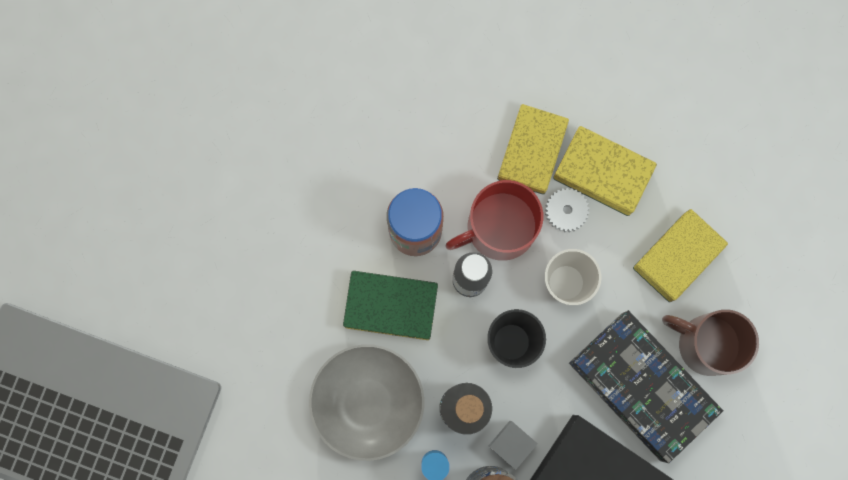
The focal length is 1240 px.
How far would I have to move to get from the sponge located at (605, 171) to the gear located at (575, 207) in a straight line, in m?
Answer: about 0.06 m
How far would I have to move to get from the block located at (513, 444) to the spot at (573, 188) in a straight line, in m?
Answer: about 0.34 m
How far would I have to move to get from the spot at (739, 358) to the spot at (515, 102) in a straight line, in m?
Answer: about 0.44 m
